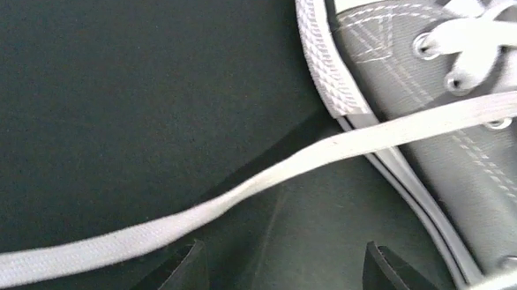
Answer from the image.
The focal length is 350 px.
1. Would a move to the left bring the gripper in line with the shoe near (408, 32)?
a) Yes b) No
b)
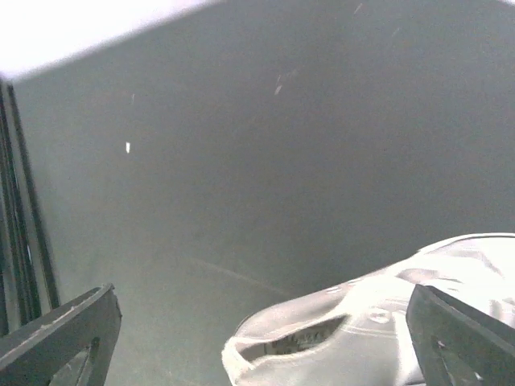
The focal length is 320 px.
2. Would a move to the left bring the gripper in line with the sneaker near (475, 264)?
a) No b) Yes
a)
